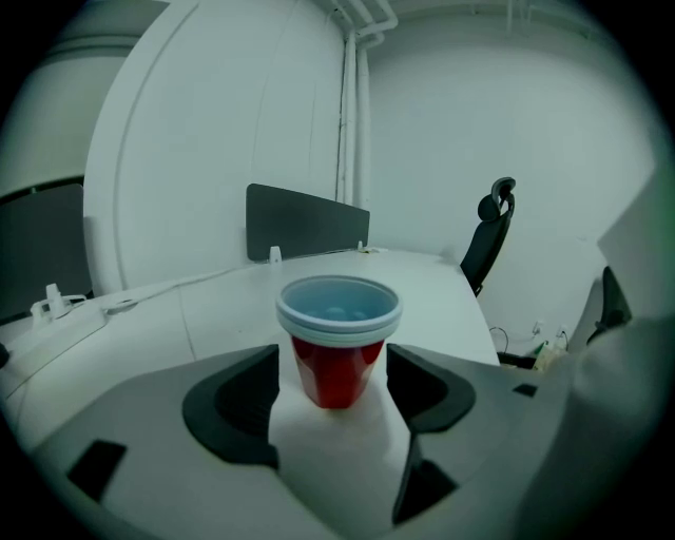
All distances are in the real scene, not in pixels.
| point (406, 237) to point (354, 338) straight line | 1.134 m |
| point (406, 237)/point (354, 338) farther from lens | point (406, 237) |
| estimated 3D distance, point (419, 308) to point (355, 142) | 1.188 m |
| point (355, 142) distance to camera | 0.948 m |
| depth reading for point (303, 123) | 0.606 m |
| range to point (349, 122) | 0.776 m |
